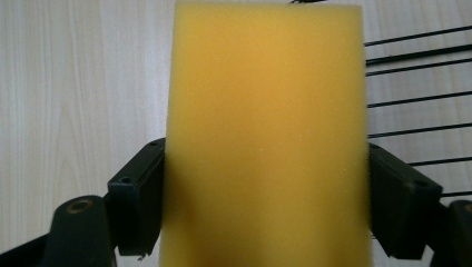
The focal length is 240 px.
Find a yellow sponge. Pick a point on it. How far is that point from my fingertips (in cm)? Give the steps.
Where the fingertips would meet: at (254, 147), depth ~ 11.2 cm
Yellow sponge: at (266, 203), depth ~ 6.6 cm
Ahead = object depth - fingertip depth = 6.6 - 11.2 = -4.6 cm
Right of the fingertips ~ 0.0 cm
Down from the fingertips ~ 1.3 cm
Distance = sqrt(ahead**2 + right**2 + down**2) = sqrt((-4.6)**2 + 0.0**2 + 1.3**2) = 4.8 cm
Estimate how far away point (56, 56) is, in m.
0.200
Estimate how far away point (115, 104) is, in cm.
19.0
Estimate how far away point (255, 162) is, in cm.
6.8
